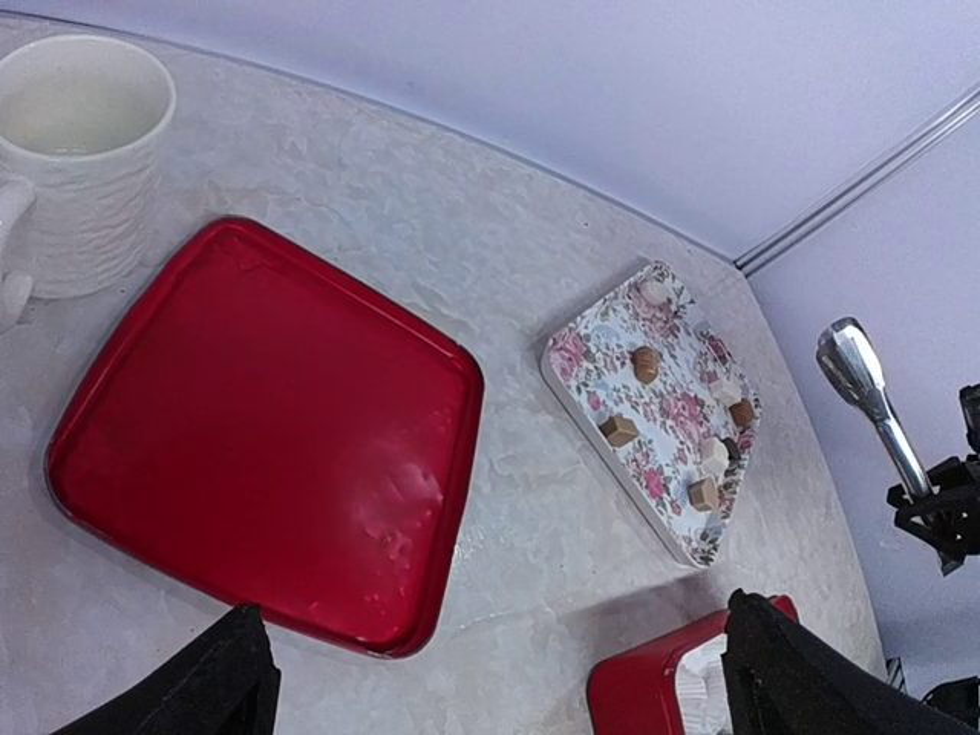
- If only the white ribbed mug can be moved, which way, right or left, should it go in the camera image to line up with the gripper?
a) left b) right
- b
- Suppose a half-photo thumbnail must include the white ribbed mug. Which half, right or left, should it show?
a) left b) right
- a
